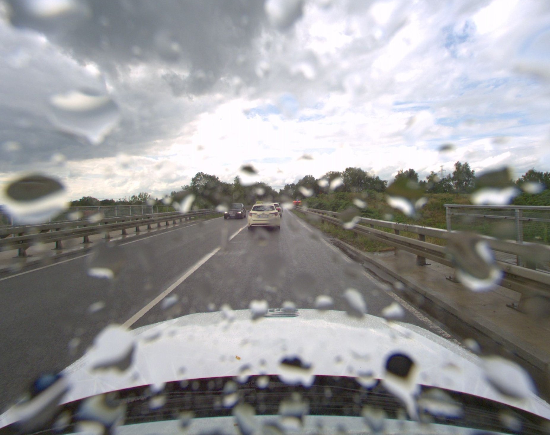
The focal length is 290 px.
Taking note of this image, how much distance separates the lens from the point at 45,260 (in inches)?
302

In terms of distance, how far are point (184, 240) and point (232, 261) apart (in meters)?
4.94

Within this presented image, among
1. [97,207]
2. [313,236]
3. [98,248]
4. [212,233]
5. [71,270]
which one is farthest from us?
[97,207]

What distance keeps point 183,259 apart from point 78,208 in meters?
10.4

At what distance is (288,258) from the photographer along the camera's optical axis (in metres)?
7.94

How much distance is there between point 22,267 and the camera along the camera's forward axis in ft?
22.9

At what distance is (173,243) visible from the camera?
35.7 ft

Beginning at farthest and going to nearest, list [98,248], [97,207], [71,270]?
[97,207] > [98,248] > [71,270]

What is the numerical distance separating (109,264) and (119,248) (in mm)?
2799

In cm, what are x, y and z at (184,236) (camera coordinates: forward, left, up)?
(1293, 408, -84)

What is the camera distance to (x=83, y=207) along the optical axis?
595 inches

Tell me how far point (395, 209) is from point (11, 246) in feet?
259

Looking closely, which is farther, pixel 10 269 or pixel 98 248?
pixel 98 248

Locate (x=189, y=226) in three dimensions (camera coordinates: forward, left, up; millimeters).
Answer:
(19088, 5625, -556)

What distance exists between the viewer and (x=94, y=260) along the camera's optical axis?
7744 millimetres

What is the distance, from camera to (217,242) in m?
11.2

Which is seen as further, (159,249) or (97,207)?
(97,207)

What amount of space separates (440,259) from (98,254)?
9.05m

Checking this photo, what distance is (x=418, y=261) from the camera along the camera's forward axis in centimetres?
640

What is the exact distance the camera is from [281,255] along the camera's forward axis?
8.43 m

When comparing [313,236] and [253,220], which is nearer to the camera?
[313,236]

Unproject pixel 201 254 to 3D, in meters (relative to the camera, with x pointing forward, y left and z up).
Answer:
(8.57, 2.16, -1.07)

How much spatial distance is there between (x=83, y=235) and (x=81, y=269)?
4168 mm
